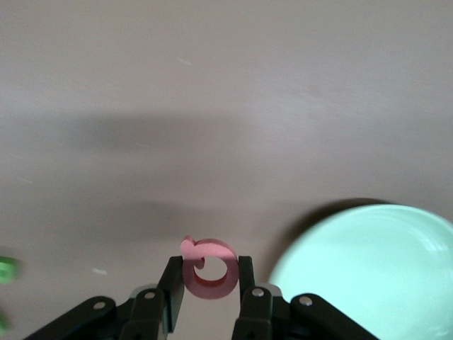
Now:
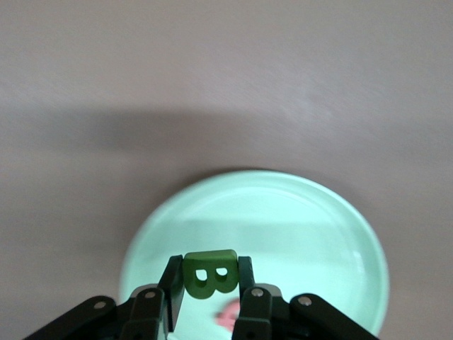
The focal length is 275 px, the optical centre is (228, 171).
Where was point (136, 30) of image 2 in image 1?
[277, 92]
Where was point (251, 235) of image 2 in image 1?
[365, 253]
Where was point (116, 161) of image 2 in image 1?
[256, 197]
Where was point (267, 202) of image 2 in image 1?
[380, 226]
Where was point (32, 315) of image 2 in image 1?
[177, 326]
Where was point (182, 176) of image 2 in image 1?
[310, 207]
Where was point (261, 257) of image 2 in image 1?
[372, 271]
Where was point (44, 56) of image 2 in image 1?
[202, 115]
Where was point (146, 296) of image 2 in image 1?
on the gripper
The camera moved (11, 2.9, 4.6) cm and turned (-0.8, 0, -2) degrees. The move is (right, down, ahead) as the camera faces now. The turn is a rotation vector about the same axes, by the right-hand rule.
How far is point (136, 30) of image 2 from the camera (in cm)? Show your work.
Same point in image 1: (277, 92)
Lens distortion: small
Corrected for the turn = (277, 92) rotated by (0.8, 0, 2) degrees = (280, 90)
Parallax in x = 280 - 136 = 144 px
Pixels from centre = 280 - 228 = 52 px
Depth = (focal length * move right - pixels from centre * move ahead) / parallax = (275 * 11 - 52 * 4.6) / 144 = (3025 - 239.2) / 144 = 2785.8 / 144 = 19.3 cm
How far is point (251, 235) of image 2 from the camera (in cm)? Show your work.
Same point in image 1: (365, 253)
Lens distortion: small
Corrected for the turn = (365, 253) rotated by (0.8, 0, 2) degrees = (362, 254)
Parallax in x = 362 - 251 = 111 px
Pixels from centre = 362 - 228 = 134 px
Depth = (focal length * move right - pixels from centre * move ahead) / parallax = (275 * 11 - 134 * 4.6) / 111 = (3025 - 616.4) / 111 = 2408.6 / 111 = 21.7 cm
